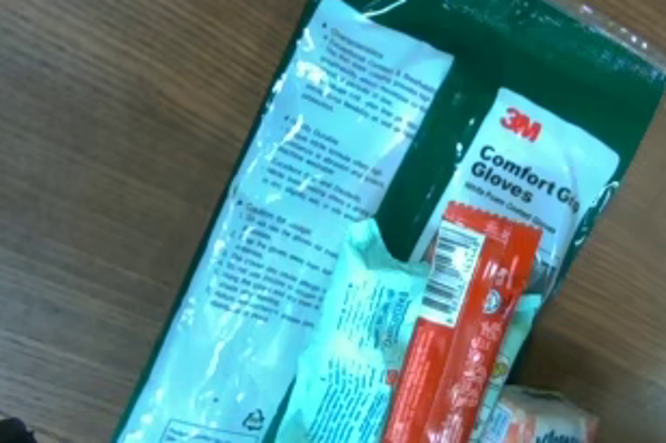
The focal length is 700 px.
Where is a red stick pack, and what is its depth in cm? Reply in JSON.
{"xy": [485, 243], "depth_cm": 23.0}
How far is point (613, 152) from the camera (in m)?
0.28
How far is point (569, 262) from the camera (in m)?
0.29
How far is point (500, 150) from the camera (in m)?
0.26
